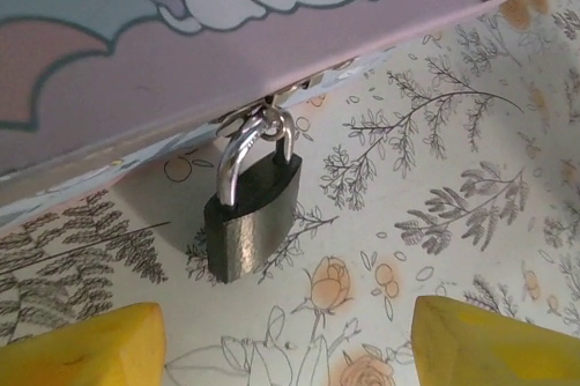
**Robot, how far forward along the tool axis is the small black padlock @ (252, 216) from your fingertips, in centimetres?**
2.7 centimetres

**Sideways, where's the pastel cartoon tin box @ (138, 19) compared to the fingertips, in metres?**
0.020 metres left

